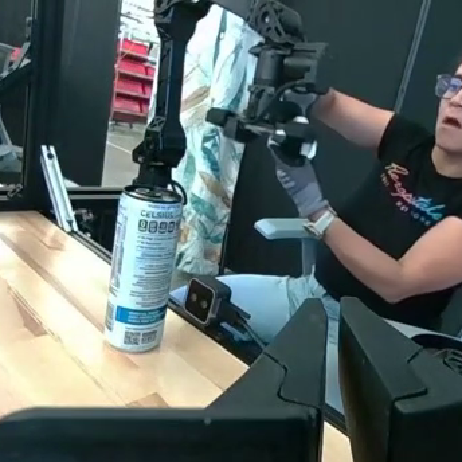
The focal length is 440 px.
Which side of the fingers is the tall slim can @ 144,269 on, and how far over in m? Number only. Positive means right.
-0.147
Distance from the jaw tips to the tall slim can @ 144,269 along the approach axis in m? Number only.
0.277
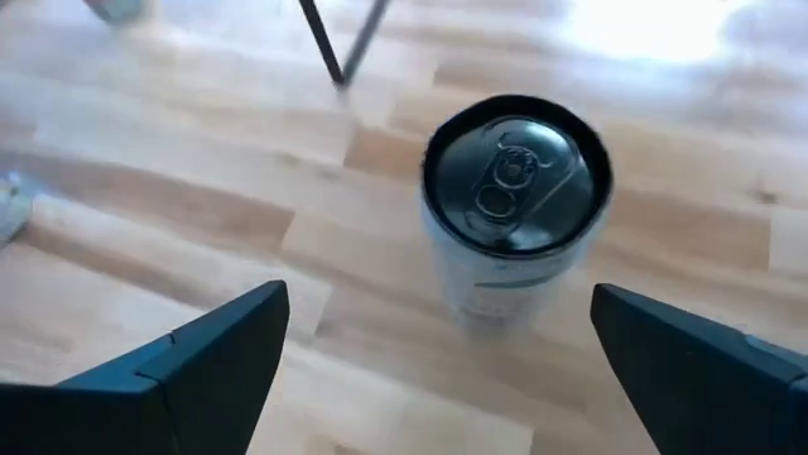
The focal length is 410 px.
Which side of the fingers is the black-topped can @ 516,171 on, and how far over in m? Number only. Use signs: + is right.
+0.020
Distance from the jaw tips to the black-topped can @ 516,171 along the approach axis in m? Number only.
0.023
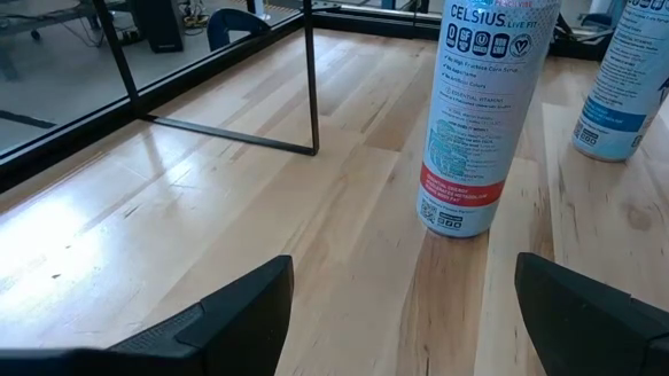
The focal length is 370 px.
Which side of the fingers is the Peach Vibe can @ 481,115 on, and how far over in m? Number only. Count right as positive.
+0.050
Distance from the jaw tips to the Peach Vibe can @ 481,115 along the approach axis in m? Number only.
0.110
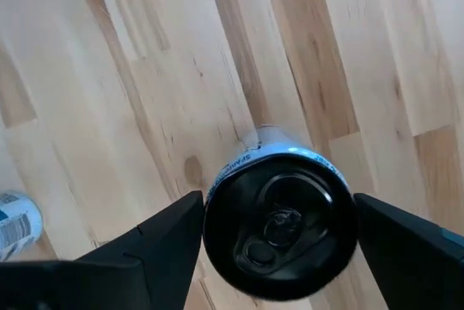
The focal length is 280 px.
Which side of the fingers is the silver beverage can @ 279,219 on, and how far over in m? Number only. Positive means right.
-0.004
